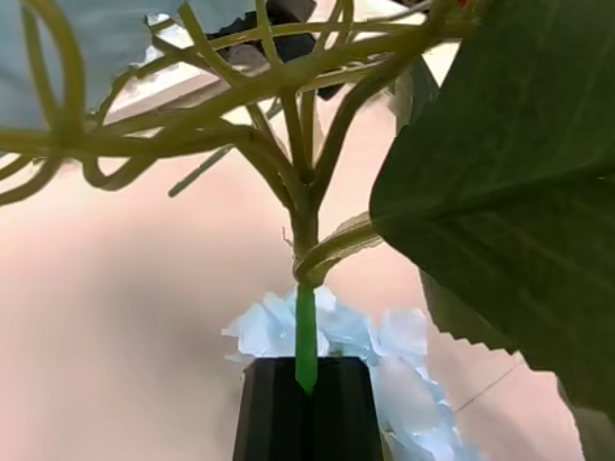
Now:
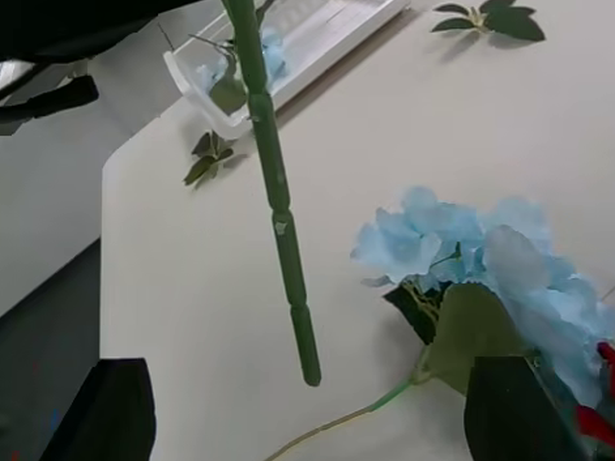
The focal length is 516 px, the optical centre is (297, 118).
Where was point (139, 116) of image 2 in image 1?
out of view
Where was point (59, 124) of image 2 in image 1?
out of view
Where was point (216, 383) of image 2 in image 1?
[31, 431]
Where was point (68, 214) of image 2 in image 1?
out of view
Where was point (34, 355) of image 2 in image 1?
out of view
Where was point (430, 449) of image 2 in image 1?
out of view
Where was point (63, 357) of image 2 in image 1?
out of view
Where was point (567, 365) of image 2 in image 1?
out of view
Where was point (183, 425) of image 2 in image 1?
out of view
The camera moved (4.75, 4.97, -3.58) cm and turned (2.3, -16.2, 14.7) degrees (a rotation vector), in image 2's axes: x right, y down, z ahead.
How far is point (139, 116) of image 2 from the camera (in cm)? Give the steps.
In image 1: out of view, so can't triangulate
Depth by eye ≈ 236.9 cm
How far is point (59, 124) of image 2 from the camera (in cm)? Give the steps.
In image 1: out of view, so can't triangulate
Depth by eye ≈ 225.0 cm
